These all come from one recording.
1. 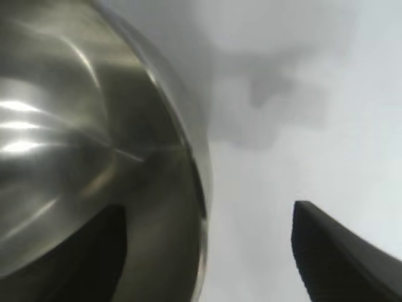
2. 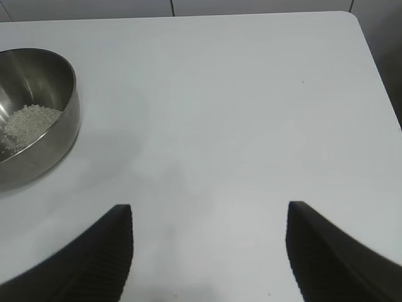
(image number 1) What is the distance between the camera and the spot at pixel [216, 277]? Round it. Its depth is about 27 cm.
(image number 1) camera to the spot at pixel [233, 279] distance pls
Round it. Looks like 27 cm.
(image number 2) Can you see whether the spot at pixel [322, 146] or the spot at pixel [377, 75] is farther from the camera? The spot at pixel [377, 75] is further.
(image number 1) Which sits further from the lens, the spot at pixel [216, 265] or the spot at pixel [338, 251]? The more distant is the spot at pixel [216, 265].
